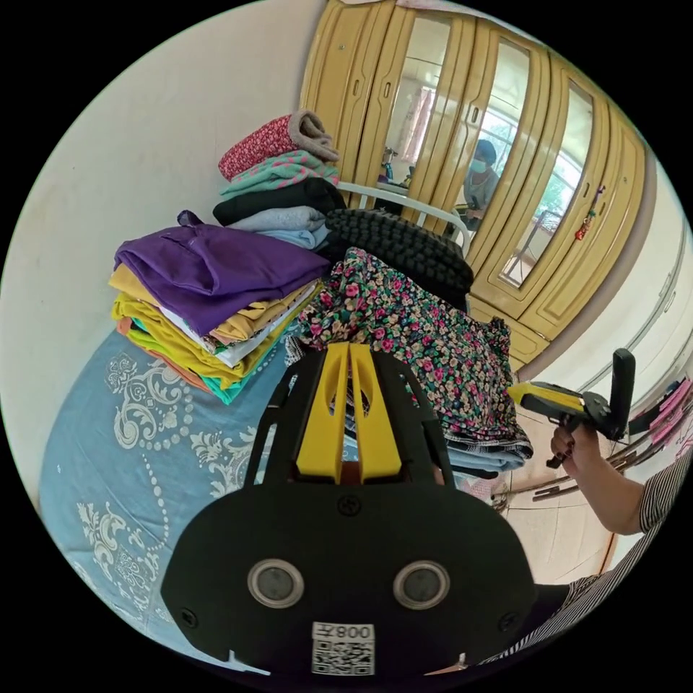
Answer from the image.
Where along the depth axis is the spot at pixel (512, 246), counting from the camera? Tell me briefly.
From where the picture was taken, the spot at pixel (512, 246) is about 727 millimeters away.
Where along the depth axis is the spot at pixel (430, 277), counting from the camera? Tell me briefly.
From where the picture was taken, the spot at pixel (430, 277) is about 459 millimeters away.
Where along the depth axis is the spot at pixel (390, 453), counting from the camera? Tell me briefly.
From where the picture was taken, the spot at pixel (390, 453) is about 66 millimeters away.
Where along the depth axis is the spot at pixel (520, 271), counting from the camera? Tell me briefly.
From where the picture was taken, the spot at pixel (520, 271) is about 832 millimeters away.
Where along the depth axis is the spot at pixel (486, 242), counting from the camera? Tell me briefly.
From where the picture was taken, the spot at pixel (486, 242) is about 782 millimeters away.
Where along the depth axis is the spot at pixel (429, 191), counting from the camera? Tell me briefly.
From where the picture was taken, the spot at pixel (429, 191) is about 707 millimeters away.
